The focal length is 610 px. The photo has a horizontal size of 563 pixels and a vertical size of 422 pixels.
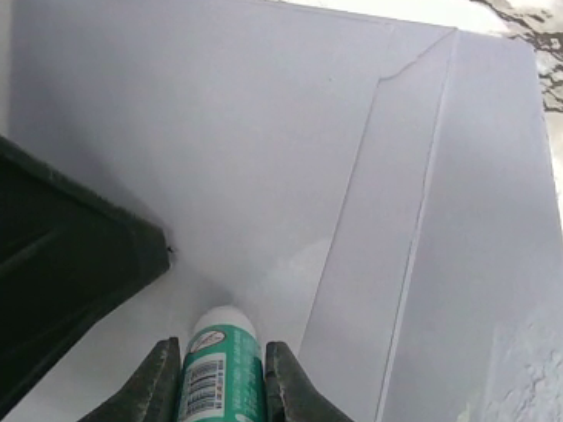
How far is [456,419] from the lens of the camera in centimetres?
17.1

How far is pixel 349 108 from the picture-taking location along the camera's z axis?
0.159 meters

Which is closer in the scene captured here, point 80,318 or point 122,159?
point 80,318

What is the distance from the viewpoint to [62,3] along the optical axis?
15.4 cm

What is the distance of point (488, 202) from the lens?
0.163m

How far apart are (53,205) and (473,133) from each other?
0.105 metres

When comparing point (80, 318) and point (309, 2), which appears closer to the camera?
point (80, 318)

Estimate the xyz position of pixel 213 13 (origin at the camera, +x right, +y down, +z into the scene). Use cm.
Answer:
(-1.7, -4.9, 15.5)

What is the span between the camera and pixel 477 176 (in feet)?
0.533

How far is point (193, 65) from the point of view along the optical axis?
0.514 ft

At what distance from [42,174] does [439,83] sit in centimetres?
10.0

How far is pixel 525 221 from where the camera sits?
0.164m

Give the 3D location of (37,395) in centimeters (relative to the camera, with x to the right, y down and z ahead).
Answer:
(-7.1, 5.3, 16.6)

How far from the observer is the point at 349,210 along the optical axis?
0.162m

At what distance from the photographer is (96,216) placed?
0.133 metres

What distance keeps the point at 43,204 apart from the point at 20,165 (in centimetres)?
1.1

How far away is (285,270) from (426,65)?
0.064 meters

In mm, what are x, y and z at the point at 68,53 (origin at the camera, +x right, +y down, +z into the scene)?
(-54, -40, 155)

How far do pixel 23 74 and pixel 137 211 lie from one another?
45 mm

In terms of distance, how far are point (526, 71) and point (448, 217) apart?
0.041 metres

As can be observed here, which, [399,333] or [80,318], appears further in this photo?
[399,333]
